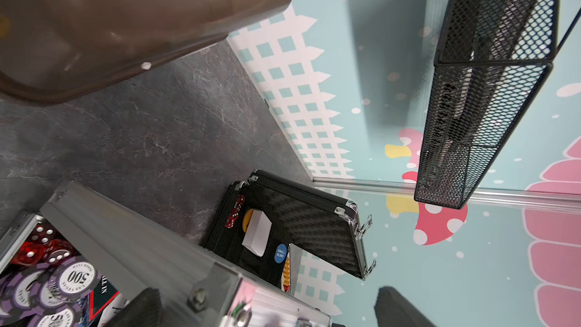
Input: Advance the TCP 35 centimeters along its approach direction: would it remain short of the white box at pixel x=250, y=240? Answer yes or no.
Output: no
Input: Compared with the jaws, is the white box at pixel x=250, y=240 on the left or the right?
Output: Left, as far as I can tell.
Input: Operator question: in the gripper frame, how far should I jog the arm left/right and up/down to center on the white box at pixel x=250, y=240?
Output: Move 3.3 centimeters to the left and 20.1 centimeters down.
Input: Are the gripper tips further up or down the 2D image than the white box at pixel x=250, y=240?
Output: In the 2D image, the gripper tips appear further down.
